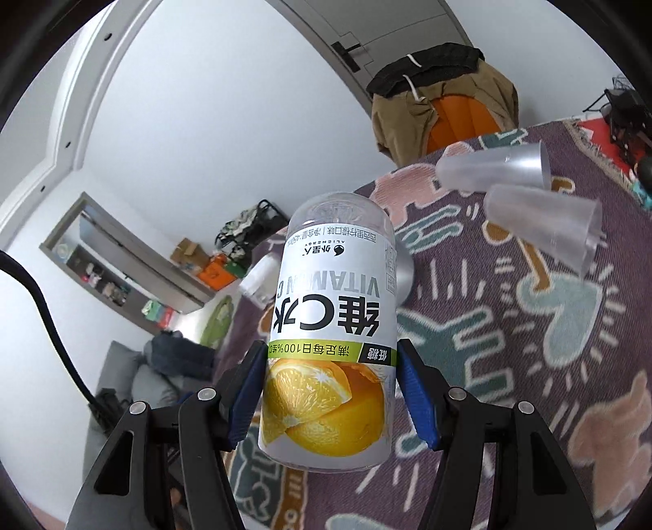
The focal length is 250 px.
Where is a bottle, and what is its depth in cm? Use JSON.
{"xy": [327, 416], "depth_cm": 8.3}
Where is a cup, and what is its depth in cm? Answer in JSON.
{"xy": [540, 219], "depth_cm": 18.9}
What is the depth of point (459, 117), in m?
0.720
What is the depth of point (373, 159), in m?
1.618
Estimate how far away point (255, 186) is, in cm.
185.0
